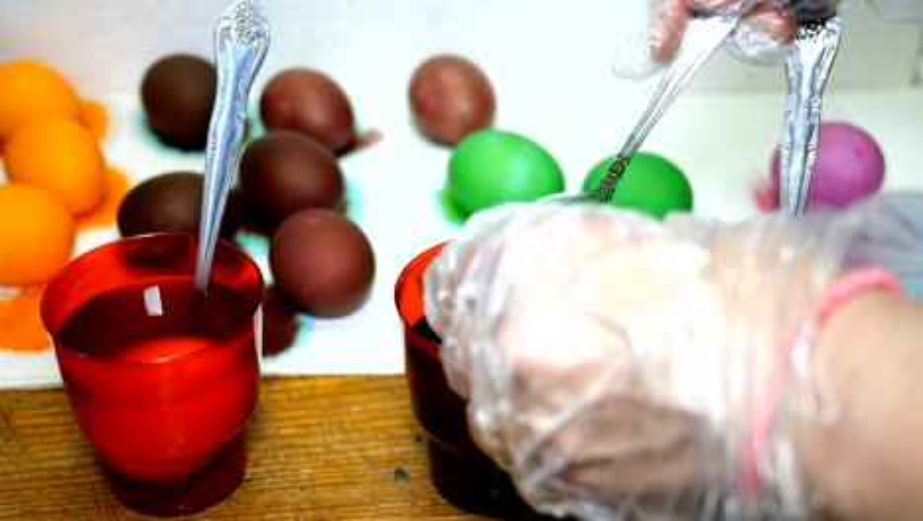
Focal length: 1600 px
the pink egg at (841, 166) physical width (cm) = 3.9
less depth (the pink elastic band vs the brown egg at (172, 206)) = pink elastic band
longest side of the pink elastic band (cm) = 7.3
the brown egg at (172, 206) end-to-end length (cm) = 5.4
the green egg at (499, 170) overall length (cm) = 5.3
